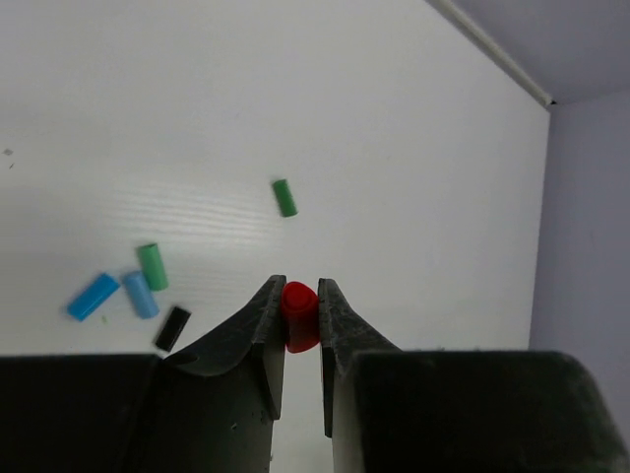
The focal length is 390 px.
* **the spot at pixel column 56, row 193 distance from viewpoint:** 8.5 in
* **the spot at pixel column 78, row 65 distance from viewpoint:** 8.7 in
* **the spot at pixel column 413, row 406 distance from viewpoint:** 1.2 in
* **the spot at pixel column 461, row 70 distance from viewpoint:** 19.6 in
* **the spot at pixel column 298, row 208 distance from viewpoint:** 13.1 in
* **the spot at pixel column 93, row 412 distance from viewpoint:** 1.2 in
